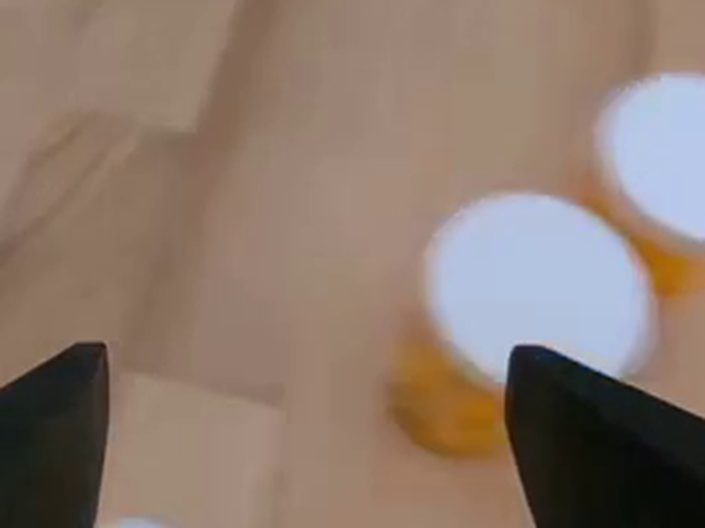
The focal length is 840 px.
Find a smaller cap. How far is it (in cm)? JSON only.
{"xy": [537, 279], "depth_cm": 17.1}
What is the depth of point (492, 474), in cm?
21.7
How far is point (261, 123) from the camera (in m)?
0.27
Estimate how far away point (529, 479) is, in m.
0.10
